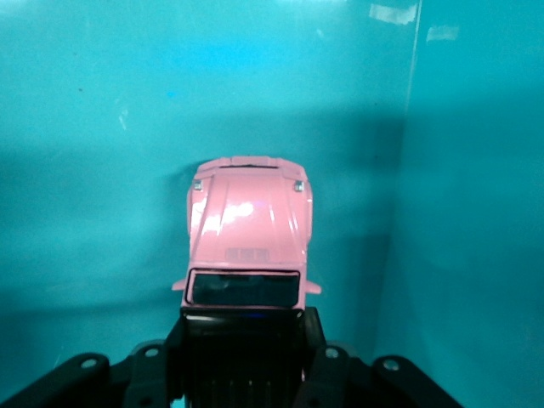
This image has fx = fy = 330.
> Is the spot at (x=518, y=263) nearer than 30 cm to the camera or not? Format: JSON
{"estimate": true}
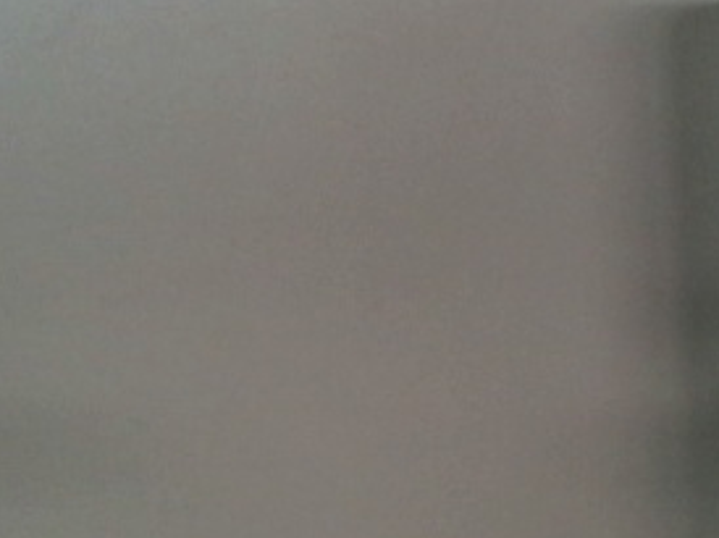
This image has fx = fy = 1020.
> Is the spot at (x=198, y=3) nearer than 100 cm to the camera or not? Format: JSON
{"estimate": true}
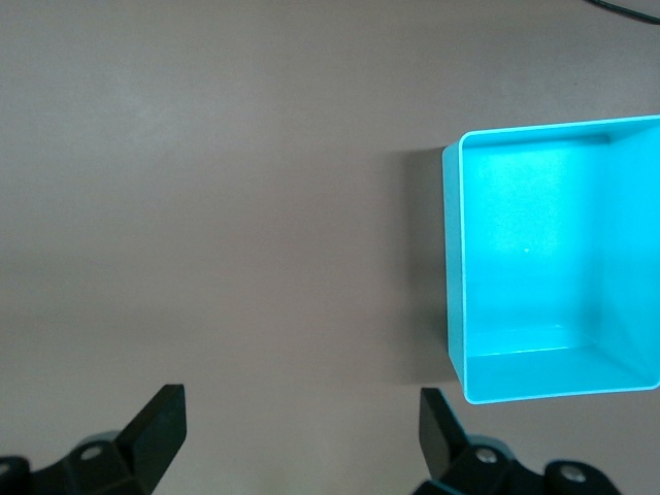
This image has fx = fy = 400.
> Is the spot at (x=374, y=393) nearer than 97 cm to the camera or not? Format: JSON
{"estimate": true}
